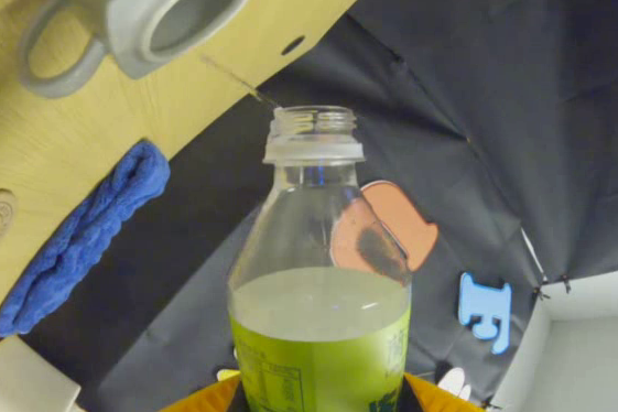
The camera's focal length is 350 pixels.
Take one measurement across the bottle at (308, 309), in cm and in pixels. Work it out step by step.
Physical size ≈ 5.4 cm
Opposite edges: (229, 309), (409, 309)
Size in the image = 409 − 229 = 180 px
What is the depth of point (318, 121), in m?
0.102
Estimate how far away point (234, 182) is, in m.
0.684
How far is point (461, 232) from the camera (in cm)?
110.9
